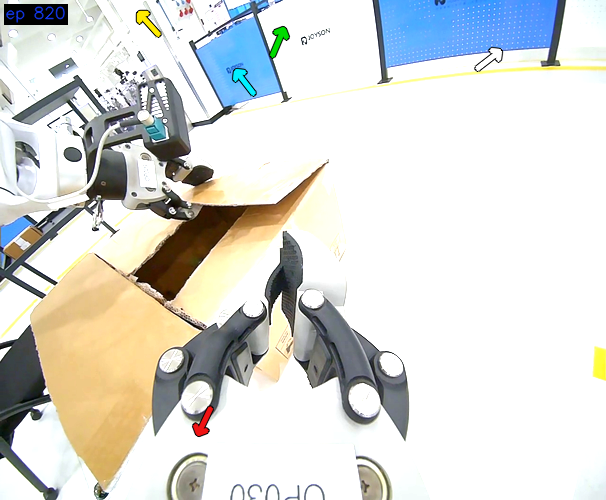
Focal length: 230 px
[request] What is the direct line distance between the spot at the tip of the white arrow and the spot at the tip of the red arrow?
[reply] It comes to 10.3ft.
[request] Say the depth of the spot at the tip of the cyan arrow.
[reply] Somewhere near 10.6ft.
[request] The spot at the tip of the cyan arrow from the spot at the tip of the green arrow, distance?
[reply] Around 3.2ft, point to point.
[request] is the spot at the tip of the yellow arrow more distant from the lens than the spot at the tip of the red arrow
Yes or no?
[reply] yes
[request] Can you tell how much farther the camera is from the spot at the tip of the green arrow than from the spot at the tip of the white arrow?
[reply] Close to 2.5ft.
